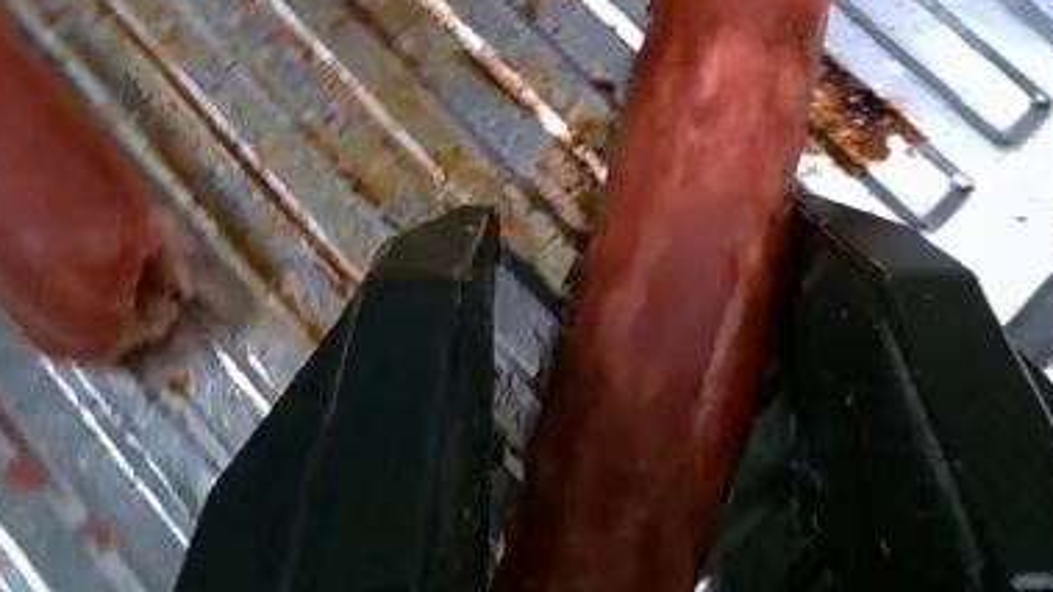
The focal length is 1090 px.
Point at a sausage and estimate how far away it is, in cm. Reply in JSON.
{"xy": [676, 229], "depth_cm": 9.0}
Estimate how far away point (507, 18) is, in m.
0.12
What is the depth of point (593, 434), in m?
0.09
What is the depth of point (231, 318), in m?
0.11
